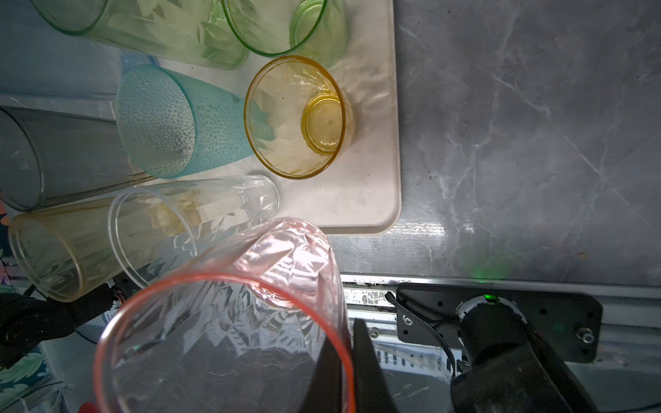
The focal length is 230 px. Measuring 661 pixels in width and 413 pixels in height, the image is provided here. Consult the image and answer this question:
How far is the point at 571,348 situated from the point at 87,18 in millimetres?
490

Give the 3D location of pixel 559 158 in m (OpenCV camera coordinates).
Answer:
(0.201, -0.035, 0.217)

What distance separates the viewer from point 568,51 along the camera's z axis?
7.82 inches

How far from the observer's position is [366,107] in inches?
9.71

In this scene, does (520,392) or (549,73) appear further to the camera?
(549,73)

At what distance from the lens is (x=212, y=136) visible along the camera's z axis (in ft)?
0.610

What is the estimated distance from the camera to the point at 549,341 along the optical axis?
9.61 inches

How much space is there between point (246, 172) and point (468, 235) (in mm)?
275

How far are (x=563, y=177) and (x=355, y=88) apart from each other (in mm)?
217

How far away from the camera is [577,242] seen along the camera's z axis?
22.9 cm

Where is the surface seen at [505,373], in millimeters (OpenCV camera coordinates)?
(108, 110, 157)

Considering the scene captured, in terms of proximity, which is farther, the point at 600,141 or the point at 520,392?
the point at 600,141

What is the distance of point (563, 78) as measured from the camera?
20.4 cm

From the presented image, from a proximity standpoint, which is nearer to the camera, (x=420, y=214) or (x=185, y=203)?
(x=185, y=203)

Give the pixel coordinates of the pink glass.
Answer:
[250, 304]

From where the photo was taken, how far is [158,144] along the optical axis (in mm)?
190

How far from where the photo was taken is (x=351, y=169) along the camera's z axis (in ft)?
0.870

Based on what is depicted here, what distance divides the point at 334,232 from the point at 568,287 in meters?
0.252
